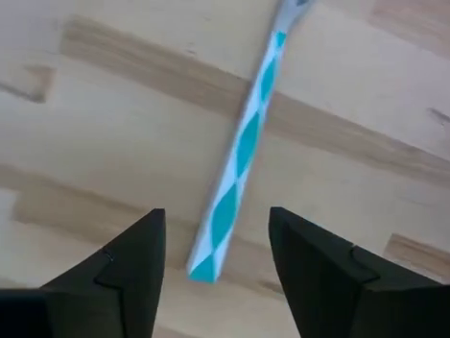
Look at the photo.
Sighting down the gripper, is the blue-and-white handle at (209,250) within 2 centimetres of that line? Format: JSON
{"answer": false}
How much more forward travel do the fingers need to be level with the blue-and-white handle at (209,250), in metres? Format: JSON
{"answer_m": 0.033}
